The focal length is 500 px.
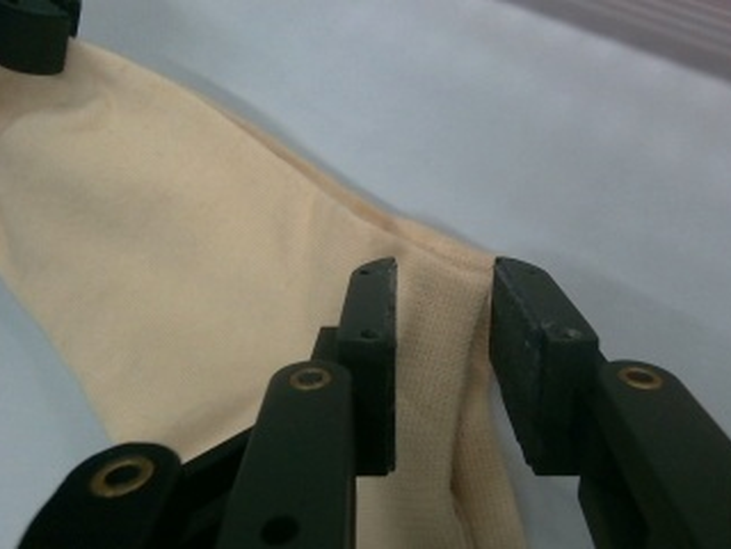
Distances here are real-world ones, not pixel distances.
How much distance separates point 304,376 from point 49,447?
10.9cm

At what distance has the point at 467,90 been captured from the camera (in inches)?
5.78

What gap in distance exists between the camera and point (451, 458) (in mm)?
96

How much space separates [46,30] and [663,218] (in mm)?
167

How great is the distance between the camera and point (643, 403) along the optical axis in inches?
2.40

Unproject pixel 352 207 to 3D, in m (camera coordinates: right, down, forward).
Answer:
(-0.003, -0.017, 0.129)

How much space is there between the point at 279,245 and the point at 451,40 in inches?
3.36

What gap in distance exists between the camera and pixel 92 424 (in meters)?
0.133

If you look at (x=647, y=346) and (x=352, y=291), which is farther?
(x=647, y=346)

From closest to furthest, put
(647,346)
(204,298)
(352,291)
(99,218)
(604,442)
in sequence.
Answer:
(604,442) < (352,291) < (647,346) < (204,298) < (99,218)

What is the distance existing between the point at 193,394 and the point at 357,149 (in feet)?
0.267

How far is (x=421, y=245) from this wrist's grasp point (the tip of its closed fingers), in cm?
1.6

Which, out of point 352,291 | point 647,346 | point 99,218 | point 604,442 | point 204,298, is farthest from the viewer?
point 99,218

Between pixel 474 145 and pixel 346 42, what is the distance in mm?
60

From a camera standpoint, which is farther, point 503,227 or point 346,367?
point 503,227

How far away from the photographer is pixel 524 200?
0.131 m

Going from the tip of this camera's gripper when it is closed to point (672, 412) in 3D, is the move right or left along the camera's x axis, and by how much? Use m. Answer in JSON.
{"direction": "right", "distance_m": 0.020}

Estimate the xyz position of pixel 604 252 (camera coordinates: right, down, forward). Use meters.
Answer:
(0.060, -0.005, 0.121)

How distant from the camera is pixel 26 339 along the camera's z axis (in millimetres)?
154

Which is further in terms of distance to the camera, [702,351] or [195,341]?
[195,341]

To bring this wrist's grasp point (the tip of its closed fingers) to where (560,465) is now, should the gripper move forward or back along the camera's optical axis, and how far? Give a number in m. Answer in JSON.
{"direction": "back", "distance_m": 0.037}

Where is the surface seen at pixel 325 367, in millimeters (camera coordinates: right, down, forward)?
(-6, 13, 73)

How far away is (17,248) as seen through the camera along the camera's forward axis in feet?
0.528

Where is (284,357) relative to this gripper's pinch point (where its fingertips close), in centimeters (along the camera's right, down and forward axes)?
(-3.7, 1.1, 0.7)

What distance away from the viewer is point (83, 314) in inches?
5.68

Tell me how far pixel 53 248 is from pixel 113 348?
0.144 ft

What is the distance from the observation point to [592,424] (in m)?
0.068
